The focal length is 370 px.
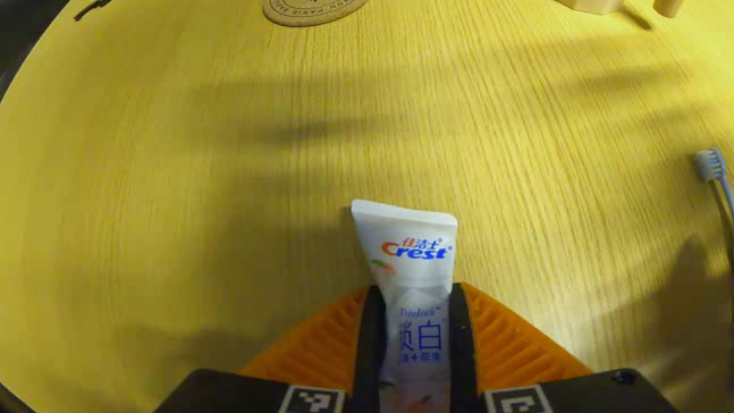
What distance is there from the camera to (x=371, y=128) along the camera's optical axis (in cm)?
19.0

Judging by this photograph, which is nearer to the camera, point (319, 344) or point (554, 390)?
point (554, 390)

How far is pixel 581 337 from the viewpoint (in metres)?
0.140

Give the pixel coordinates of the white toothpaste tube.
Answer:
[410,264]

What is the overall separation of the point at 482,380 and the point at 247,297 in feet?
0.389

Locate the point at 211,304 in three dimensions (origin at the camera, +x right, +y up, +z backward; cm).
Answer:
(-7.9, -5.9, -16.7)

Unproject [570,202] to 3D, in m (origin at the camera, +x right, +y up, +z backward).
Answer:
(0.101, -0.002, -0.162)

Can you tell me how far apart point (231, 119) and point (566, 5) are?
26.4 centimetres

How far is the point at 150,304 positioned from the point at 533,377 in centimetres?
18.4

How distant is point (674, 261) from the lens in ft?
0.462

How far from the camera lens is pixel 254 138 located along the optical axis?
197 millimetres

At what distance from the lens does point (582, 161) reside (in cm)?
16.8

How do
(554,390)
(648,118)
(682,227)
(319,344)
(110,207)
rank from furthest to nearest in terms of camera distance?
(110,207), (648,118), (682,227), (319,344), (554,390)

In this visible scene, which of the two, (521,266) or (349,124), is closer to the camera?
(521,266)

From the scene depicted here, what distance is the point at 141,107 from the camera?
21.9 cm

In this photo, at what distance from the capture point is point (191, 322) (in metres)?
0.165

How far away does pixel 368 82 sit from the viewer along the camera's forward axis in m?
0.202

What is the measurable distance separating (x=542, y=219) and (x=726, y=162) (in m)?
0.151
